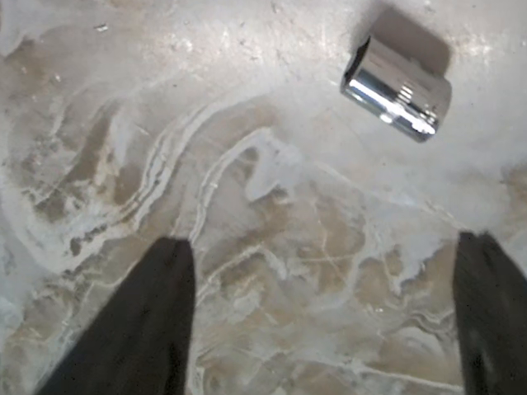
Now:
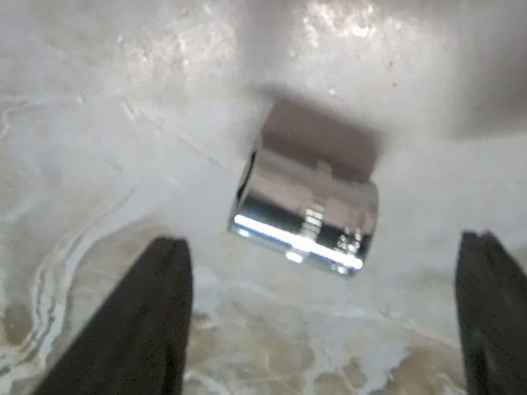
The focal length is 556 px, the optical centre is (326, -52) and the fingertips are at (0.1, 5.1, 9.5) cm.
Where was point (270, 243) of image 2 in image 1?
[370, 105]
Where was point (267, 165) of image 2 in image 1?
[376, 52]
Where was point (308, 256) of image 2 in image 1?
[396, 118]
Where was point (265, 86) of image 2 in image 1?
out of view
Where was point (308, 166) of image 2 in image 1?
[404, 57]
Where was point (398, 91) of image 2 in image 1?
[476, 10]
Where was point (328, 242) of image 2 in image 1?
[413, 112]
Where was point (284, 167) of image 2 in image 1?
[387, 55]
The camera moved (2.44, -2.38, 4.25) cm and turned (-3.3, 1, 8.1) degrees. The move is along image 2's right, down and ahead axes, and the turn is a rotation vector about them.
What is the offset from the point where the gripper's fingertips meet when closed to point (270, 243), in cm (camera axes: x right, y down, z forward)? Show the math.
In image 1: (370, 105)
Lens distortion: small
Corrected for the turn = (370, 105) rotated by (3.3, -1, -8.1) degrees = (379, 64)
Parallax in y = 64 − 243 = -179 px
Pixels from centre = 64 − (-52) = 116 px
Depth = (focal length × move down − pixels from centre × move ahead) / parallax = (556 × (-2.38) − 116 × 4.25) / (-179) = (-1323.28 − 493) / (-179) = -1816.28 / (-179) = 10.1 cm
Right of the camera ≈ -1.0 cm
Down from the camera ≈ 5.0 cm
Offset = (right, down, depth) − fingertips = (-1.0, 5.0, 10.1) − (0.1, 5.1, 9.5) = (-1.1, -0.1, 0.6) cm
Would the fingertips close on that exact spot? maybe
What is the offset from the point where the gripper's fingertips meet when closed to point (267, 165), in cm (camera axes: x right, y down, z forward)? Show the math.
In image 1: (376, 52)
Lens distortion: small
Corrected for the turn = (376, 52) rotated by (3.3, -1, -8.1) degrees = (378, 12)
Parallax in y = 12 − 165 = -153 px
Pixels from centre = 12 − (-52) = 64 px
Depth = (focal length × move down − pixels from centre × move ahead) / parallax = (556 × (-2.38) − 64 × 4.25) / (-153) = (-1323.28 − 272) / (-153) = -1595.28 / (-153) = 10.4 cm
Right of the camera ≈ -1.1 cm
Down from the camera ≈ 3.8 cm
Offset = (right, down, depth) − fingertips = (-1.1, 3.8, 10.4) − (0.1, 5.1, 9.5) = (-1.2, -1.3, 0.9) cm
Would the fingertips close on that exact spot? maybe
